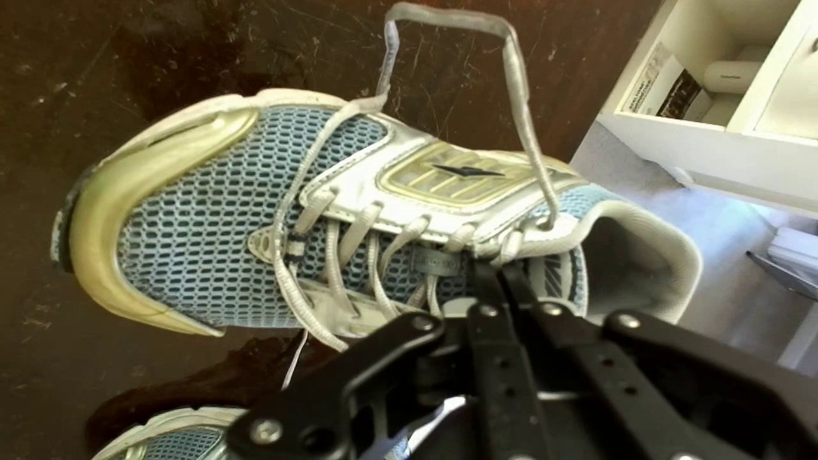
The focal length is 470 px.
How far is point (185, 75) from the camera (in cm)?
32.6
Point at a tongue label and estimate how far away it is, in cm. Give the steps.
Location: (432, 262)
Edges: (412, 259), (460, 265)
Span in the image = sqrt((460 - 412)^2 + (265 - 259)^2) = 48 px
Actual span: about 1.8 cm
Depth = focal length * actual span / span in the image = 470 * 1.8 / 48 = 17.6 cm
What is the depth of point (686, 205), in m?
1.813
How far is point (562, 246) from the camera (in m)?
0.161
